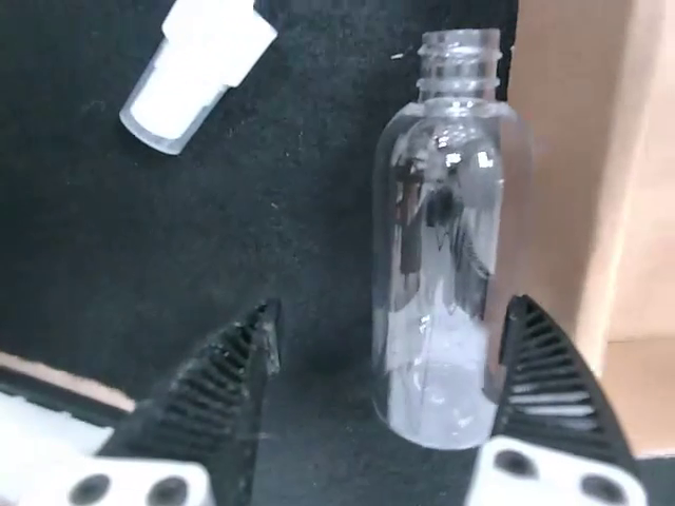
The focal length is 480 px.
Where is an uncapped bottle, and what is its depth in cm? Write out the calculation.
Pixel: (448, 242)
Edge pixels: (450, 448), (453, 32)
Apparent span = sqrt((453 - 450)**2 + (448 - 32)**2) = 416 px
Physical span ~ 11.1 cm
Distance from the camera = focal length * physical span / apparent span = 480 * 11.1 / 416 = 12.8 cm
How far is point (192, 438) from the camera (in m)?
0.09
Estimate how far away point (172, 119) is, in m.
0.13
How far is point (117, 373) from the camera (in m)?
0.17
